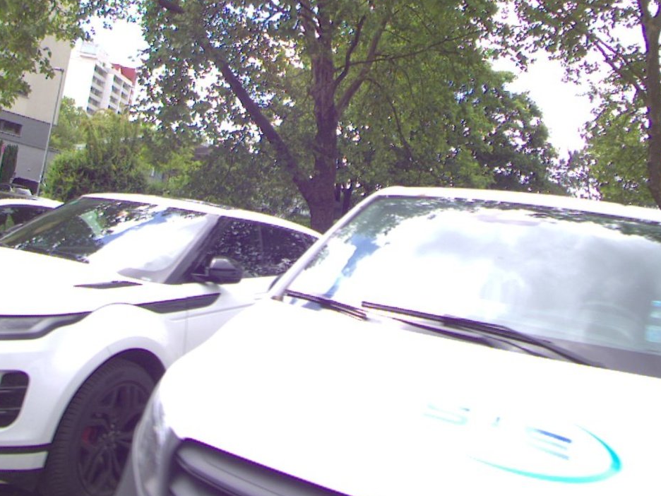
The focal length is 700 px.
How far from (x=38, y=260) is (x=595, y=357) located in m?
2.85

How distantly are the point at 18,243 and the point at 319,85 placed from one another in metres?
15.2

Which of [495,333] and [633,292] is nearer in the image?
[495,333]

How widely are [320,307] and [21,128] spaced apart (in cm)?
5064

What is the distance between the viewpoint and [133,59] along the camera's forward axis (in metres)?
14.6

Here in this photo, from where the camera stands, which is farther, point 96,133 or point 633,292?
point 96,133

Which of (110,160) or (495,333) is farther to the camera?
(110,160)

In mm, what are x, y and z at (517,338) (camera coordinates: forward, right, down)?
(2355, 611, 283)

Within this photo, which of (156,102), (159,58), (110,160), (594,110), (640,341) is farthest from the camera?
(110,160)

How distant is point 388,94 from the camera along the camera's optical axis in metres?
19.2

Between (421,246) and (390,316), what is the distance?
164cm

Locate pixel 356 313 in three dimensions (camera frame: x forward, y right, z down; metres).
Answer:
(2.63, 0.09, 0.23)

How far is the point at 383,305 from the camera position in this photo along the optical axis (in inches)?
111

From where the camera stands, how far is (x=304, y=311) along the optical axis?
2.80 m

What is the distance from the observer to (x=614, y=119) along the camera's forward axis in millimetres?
24097

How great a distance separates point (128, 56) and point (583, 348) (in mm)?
13907

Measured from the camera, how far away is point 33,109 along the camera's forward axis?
4804cm

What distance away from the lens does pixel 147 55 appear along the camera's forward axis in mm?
15139

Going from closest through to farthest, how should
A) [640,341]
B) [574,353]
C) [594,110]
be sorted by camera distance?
[574,353], [640,341], [594,110]

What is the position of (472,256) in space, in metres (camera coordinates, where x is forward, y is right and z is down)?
(3.98, 0.78, 0.04)

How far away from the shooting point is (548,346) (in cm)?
234

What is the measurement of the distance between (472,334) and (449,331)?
0.26ft

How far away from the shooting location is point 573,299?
3.74m
